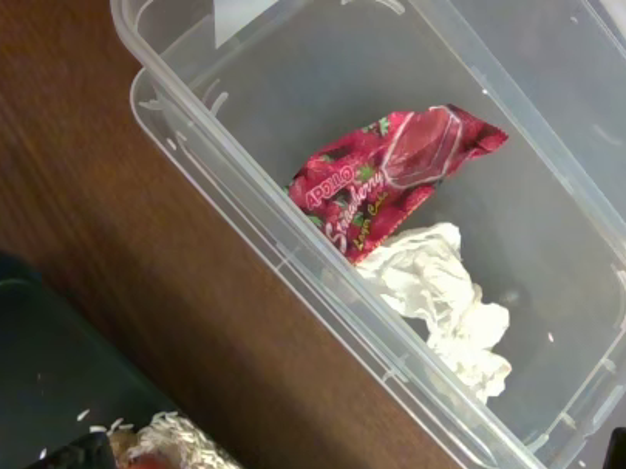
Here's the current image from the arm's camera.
To land the fingertips on the red wrapper at [371, 175], translate the gripper 4 mm to the right, 2 mm up and 202 mm forward.
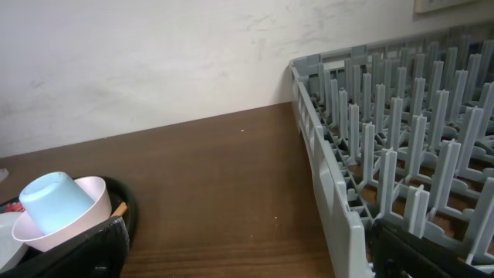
To land the fingertips on the bowl at [28, 235], translate the gripper 284 mm to the left, 179 mm down and 169 mm forward.
